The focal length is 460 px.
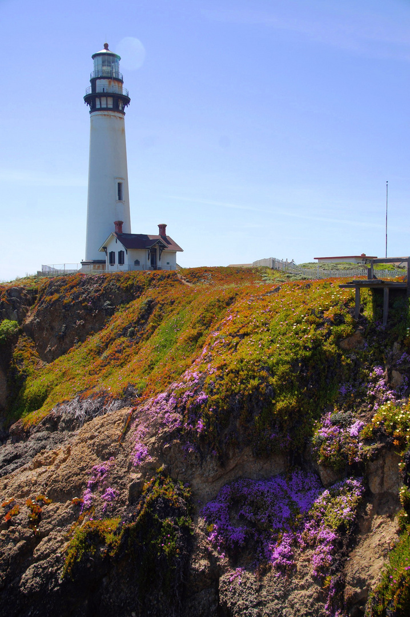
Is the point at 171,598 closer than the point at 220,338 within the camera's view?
Yes

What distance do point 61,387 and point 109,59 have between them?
1182 inches

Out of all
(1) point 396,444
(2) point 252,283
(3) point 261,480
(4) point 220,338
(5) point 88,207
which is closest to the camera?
(1) point 396,444

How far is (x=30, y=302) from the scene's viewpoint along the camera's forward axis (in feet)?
118

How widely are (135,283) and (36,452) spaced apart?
14782mm

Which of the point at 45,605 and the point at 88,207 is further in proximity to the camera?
the point at 88,207

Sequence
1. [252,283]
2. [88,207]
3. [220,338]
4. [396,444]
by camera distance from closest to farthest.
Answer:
[396,444] < [220,338] < [252,283] < [88,207]

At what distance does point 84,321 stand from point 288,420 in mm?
20534

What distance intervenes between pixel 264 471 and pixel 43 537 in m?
7.83

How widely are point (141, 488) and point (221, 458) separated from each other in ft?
9.59

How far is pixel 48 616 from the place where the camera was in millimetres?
13695

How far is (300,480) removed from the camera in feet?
46.0

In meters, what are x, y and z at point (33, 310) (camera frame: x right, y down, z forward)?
(-13.04, 0.15, 34.72)

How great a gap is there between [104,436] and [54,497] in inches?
111

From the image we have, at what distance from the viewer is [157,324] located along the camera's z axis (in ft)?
86.1

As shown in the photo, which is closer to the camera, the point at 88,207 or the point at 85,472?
the point at 85,472

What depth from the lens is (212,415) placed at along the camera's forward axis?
1576 centimetres

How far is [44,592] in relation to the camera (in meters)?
14.0

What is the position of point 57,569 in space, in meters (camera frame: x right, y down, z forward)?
(-4.64, 8.21, 14.32)

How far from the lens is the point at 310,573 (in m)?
11.8

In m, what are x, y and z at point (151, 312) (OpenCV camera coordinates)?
(-3.30, 0.23, 28.16)

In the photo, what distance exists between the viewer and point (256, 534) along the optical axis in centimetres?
1328

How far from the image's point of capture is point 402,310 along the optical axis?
15164 millimetres
